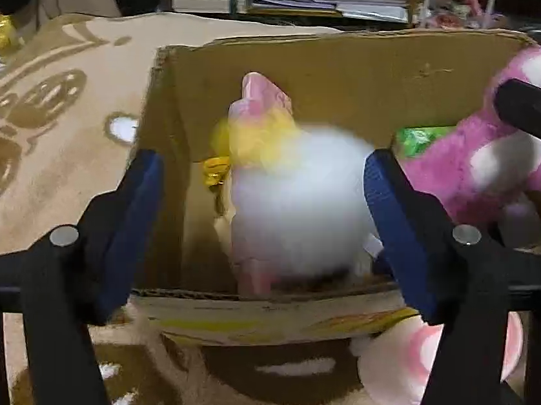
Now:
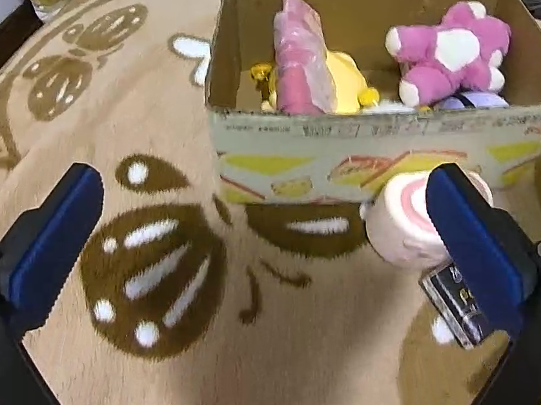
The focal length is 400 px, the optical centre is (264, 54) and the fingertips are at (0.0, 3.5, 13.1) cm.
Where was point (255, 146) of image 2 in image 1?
[199, 317]
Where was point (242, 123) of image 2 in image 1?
[174, 304]
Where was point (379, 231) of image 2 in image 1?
[375, 383]
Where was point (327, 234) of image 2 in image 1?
[308, 376]
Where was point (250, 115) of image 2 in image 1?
[183, 295]
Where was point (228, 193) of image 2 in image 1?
[176, 338]
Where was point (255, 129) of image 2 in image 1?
[194, 308]
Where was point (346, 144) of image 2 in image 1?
[324, 309]
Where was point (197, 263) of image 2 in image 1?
out of view
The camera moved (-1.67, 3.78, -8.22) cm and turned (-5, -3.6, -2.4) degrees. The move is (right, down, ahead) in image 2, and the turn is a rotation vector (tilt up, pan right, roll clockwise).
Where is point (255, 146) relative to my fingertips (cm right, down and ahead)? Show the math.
Same point in image 1: (199, 317)
Lens distortion: too large to triangulate
Depth ≈ 22.0 cm
Right of the camera = (x - centre x) × depth / focal length = (255 - 264) × 22.0 / 400 = -0.5 cm
Down from the camera = (y - centre y) × depth / focal length = (146 - 54) × 22.0 / 400 = 5.1 cm
From the fingertips = (right, down, depth) - fingertips = (-0.5, 5.1, 22.0) - (0.0, 3.5, 13.1) = (-0.5, 1.6, 8.9) cm
Between the fingers? no
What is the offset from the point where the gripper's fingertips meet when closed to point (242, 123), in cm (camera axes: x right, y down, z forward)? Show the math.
Same point in image 1: (174, 304)
Lens distortion: too large to triangulate
Depth ≈ 20.5 cm
Right of the camera = (x - centre x) × depth / focal length = (242 - 264) × 20.5 / 400 = -1.1 cm
Down from the camera = (y - centre y) × depth / focal length = (123 - 54) × 20.5 / 400 = 3.5 cm
From the fingertips = (right, down, depth) - fingertips = (-1.1, 3.5, 20.5) - (0.0, 3.5, 13.1) = (-1.1, 0.0, 7.4) cm
Between the fingers? no
